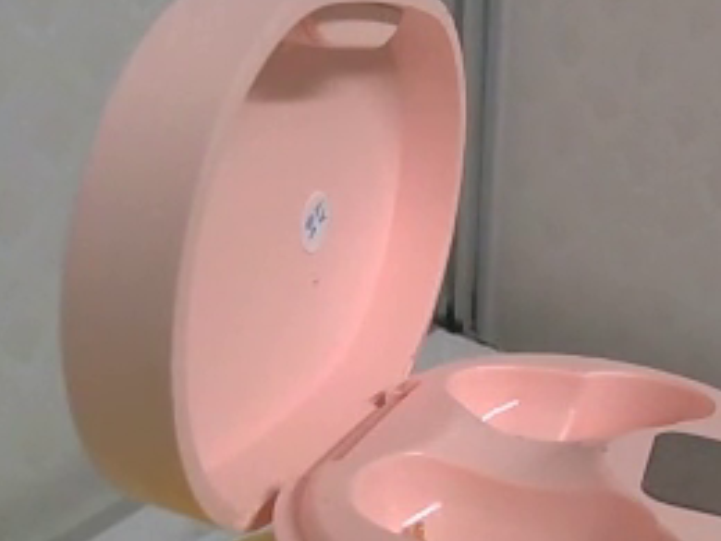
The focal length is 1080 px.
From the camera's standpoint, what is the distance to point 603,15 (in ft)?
2.47

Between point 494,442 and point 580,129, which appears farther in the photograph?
point 580,129

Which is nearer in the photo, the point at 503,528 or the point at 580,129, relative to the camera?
the point at 503,528

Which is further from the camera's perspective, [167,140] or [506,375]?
[506,375]

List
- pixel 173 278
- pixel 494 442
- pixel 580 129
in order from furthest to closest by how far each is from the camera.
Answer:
1. pixel 580 129
2. pixel 494 442
3. pixel 173 278

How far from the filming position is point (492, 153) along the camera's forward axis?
2.797 ft

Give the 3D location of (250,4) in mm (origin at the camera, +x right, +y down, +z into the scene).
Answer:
(-6, -16, 69)

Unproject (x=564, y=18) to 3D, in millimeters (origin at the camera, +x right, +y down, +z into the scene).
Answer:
(149, -184, 775)

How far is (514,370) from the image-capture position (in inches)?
4.18

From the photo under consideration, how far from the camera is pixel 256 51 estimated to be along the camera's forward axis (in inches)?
2.58

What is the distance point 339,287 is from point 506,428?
0.02 meters

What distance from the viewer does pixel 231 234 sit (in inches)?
3.39

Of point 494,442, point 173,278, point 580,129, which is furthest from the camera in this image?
point 580,129

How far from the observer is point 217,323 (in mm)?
85

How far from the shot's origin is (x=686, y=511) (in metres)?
0.07

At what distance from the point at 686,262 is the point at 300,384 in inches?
28.20

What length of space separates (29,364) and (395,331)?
1.775 feet

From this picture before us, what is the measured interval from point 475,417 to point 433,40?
1.36 inches

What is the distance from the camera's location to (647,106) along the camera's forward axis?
2.474ft

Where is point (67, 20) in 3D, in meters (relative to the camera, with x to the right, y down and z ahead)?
(-0.143, -0.125, 0.571)

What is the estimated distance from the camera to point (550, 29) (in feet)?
2.58
